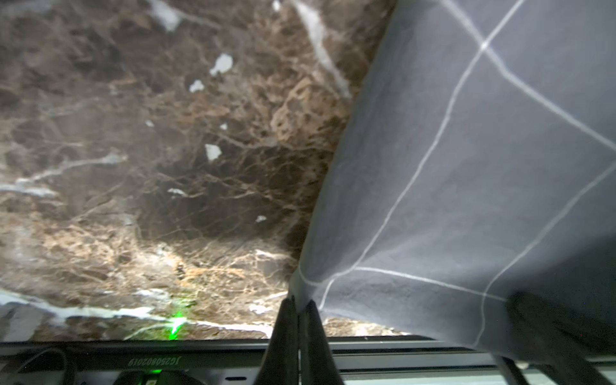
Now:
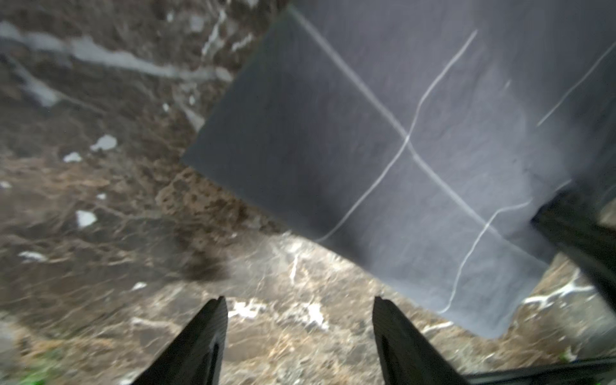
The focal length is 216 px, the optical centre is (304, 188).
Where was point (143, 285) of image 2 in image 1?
[264, 218]
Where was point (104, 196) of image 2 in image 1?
[226, 126]
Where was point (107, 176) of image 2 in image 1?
[227, 103]
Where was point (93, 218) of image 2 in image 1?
[219, 151]
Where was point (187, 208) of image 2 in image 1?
[301, 131]
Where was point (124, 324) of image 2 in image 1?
[250, 256]
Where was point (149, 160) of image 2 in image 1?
[263, 78]
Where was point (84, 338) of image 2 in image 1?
[221, 268]
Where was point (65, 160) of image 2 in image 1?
[191, 90]
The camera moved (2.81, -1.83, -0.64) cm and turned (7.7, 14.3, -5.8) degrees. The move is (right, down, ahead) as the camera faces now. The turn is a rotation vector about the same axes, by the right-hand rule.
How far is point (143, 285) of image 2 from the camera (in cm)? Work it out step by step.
Same point in image 1: (264, 218)
Lens distortion: small
Without the rotation = (264, 218) rotated by (-7.7, -14.3, 5.8) degrees = (197, 245)
Parallax in x = 197 - 143 = 54 px
Pixels from centre = 197 - 304 = -107 px
Depth = (focal length * move right - pixels from centre * move ahead) / parallax = (216 * 2.81 - (-107) * (-0.64)) / 54 = (606.96 - 68.48) / 54 = 538.48 / 54 = 10.0 cm
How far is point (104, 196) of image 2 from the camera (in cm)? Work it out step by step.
Same point in image 1: (226, 126)
Lens distortion: small
Without the rotation = (226, 126) rotated by (-7.7, -14.3, 5.8) degrees = (168, 140)
Parallax in x = 168 - 104 = 64 px
Pixels from centre = 168 - 304 = -136 px
Depth = (focal length * move right - pixels from centre * move ahead) / parallax = (216 * 2.81 - (-136) * (-0.64)) / 64 = (606.96 - 87.04) / 64 = 519.92 / 64 = 8.1 cm
